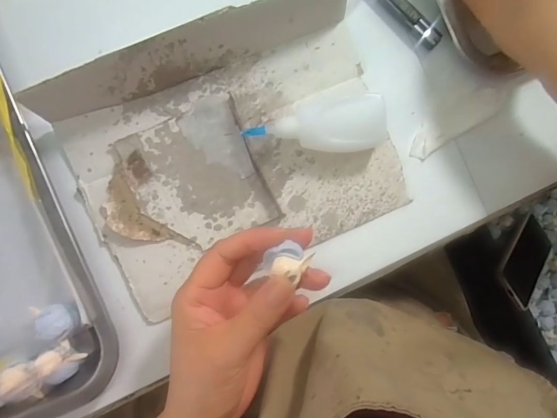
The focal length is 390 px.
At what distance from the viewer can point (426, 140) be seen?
0.31 meters

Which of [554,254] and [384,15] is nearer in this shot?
[384,15]

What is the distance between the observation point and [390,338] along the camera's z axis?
26.7 centimetres

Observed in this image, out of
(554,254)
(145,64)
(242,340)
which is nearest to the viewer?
(242,340)

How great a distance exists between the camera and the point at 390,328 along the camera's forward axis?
0.28 meters

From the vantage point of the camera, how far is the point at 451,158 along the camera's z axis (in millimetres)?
323

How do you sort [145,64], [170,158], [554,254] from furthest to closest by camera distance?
[554,254] → [170,158] → [145,64]

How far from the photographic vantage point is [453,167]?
0.33m

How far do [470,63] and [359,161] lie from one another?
0.395 ft

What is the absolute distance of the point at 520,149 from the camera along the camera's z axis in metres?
0.32

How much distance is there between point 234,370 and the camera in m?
0.22

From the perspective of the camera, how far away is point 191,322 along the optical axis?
0.750 feet

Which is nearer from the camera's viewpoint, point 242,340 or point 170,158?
point 242,340

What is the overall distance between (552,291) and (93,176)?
750mm

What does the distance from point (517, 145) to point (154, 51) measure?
0.969ft

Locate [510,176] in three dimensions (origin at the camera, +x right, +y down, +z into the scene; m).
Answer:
(0.199, -0.028, 0.322)

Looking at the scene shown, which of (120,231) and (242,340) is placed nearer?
(242,340)

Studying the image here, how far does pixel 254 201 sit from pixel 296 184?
0.119 feet

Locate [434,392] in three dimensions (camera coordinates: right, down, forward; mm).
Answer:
(89, 104, 215)

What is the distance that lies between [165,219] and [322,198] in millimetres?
122

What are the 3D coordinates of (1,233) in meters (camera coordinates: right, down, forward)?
(-0.202, 0.018, 0.293)

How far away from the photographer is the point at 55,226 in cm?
27.6

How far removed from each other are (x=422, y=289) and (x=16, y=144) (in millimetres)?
391
